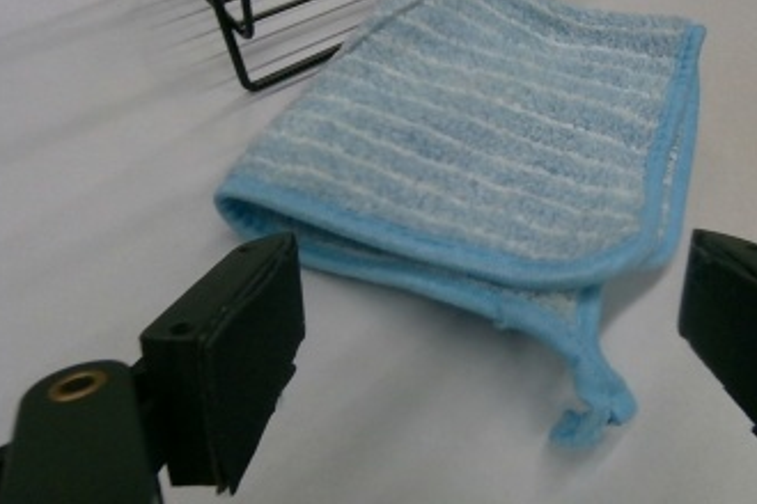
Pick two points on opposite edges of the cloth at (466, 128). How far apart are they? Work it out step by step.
True size ≈ 15.3 cm
Edges: (344, 49), (669, 261)
Size in pixels = √((669 − 344)² + (261 − 49)²) = 388 px
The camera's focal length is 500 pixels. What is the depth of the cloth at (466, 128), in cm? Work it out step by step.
Distance from the camera = focal length × true size ÷ size in pixels = 500 × 15.3 ÷ 388 = 19.7 cm
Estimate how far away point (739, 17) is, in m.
0.288
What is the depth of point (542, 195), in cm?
16.9
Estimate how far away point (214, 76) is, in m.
0.225
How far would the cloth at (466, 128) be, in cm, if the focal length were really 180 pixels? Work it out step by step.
Distance from the camera = focal length × true size ÷ size in pixels = 180 × 15.3 ÷ 388 = 7.1 cm
